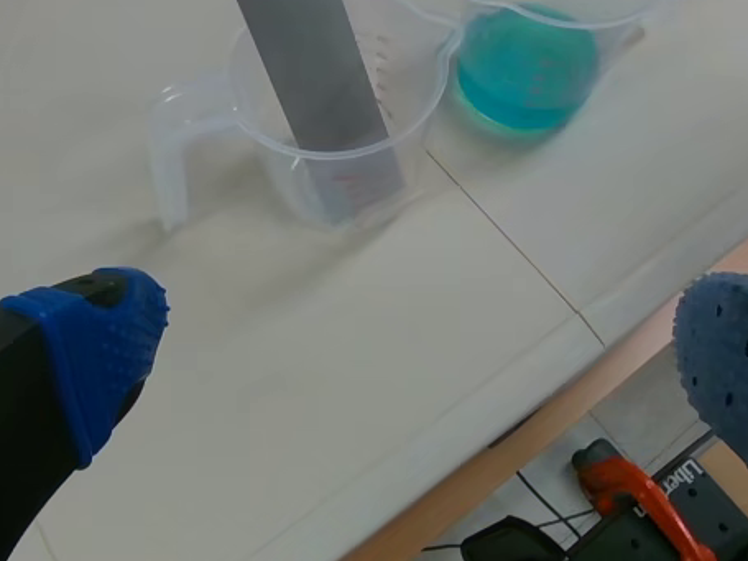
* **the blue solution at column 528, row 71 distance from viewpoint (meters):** 0.314
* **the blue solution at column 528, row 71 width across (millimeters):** 69
